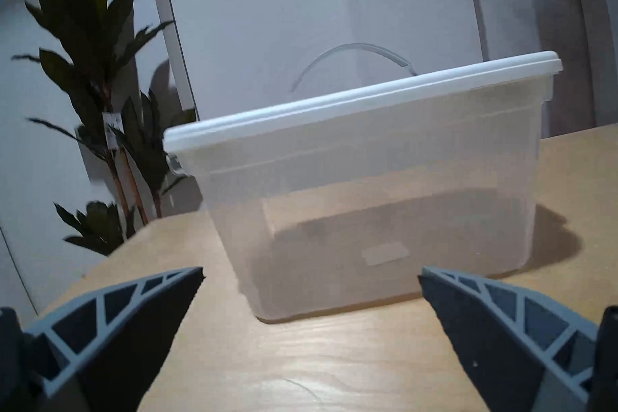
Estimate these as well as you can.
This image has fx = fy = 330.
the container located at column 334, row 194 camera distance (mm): 225
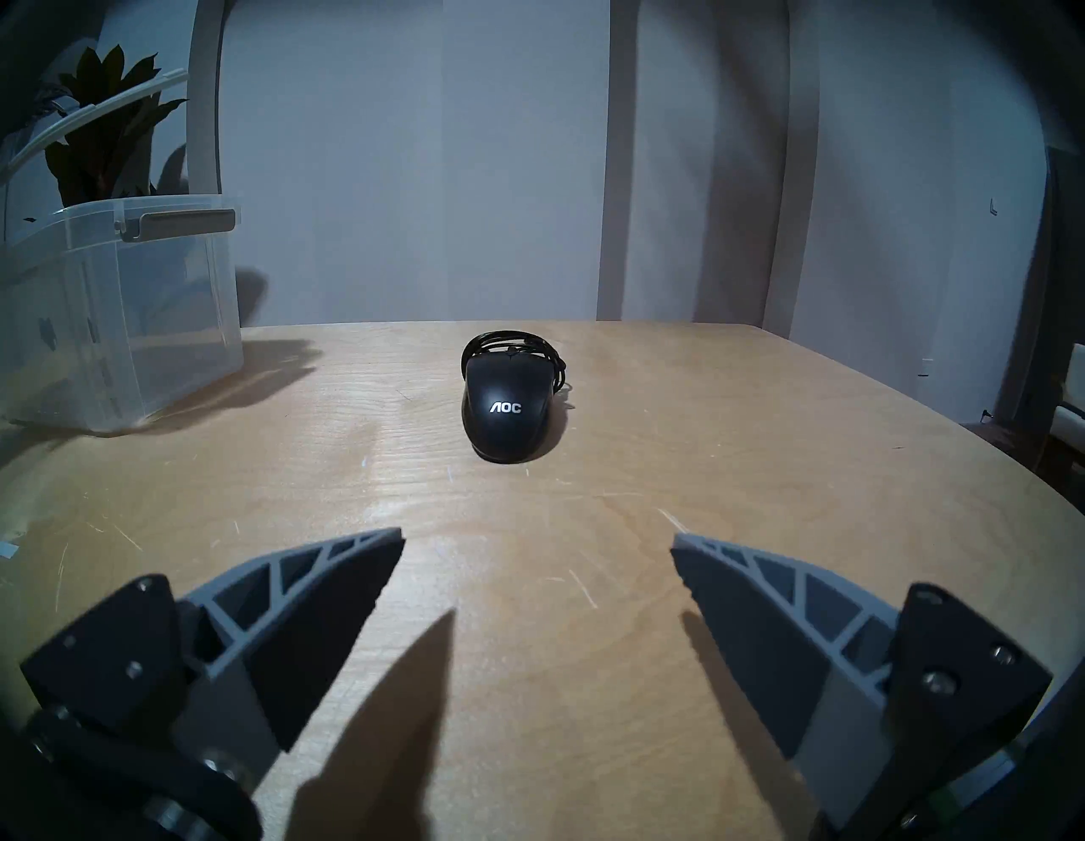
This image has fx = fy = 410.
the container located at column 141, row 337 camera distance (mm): 251
